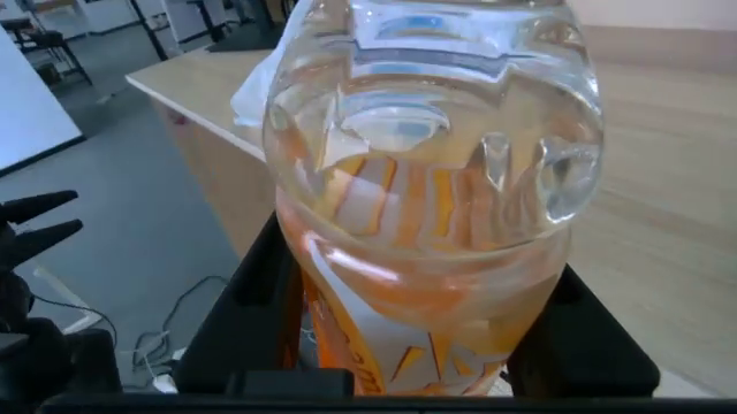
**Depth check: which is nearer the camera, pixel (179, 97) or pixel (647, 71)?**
That's pixel (647, 71).

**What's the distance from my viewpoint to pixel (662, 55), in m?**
The depth is 0.447 metres.

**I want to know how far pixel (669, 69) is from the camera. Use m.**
0.421 metres.

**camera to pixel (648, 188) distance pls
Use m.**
Estimated at 0.296 metres.

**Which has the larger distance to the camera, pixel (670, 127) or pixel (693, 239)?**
I'd go with pixel (670, 127).

